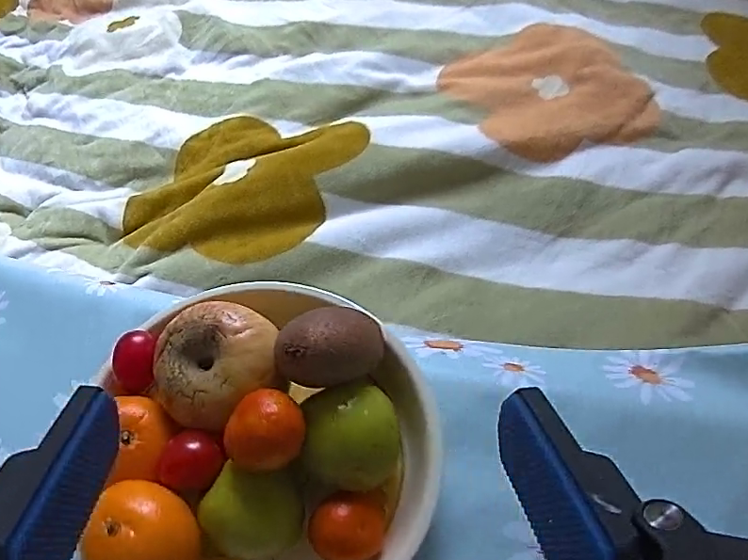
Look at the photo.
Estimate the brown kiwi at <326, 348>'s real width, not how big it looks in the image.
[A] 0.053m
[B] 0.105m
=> [A] 0.053m
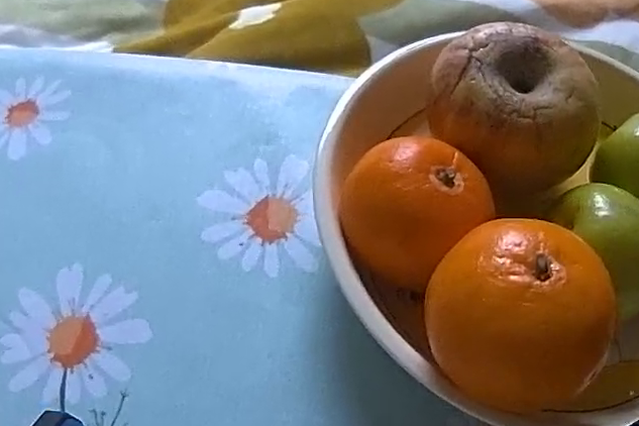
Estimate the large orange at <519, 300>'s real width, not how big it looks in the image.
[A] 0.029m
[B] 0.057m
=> [B] 0.057m
